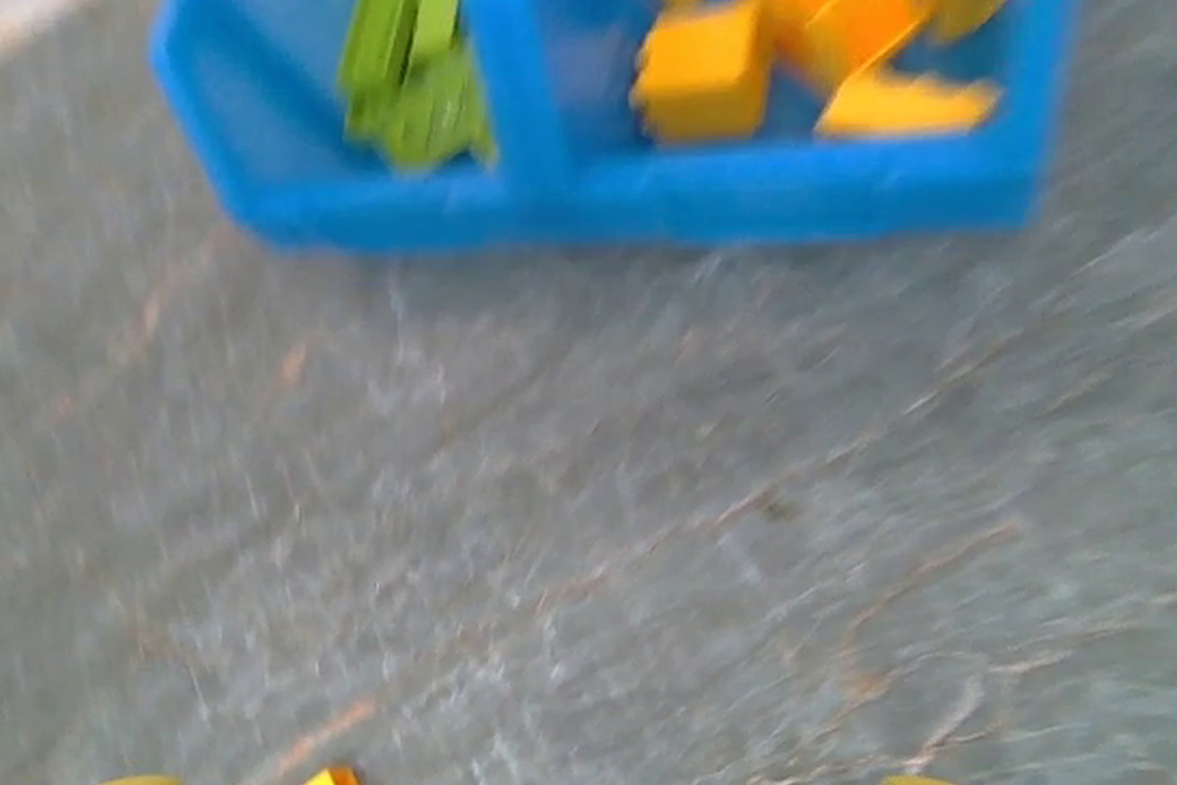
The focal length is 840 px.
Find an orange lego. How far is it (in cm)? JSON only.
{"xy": [700, 87], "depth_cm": 30.2}
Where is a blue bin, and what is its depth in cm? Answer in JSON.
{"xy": [246, 59], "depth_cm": 34.7}
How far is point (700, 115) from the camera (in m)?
0.315
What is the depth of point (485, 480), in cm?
34.2
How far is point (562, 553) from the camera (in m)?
0.320
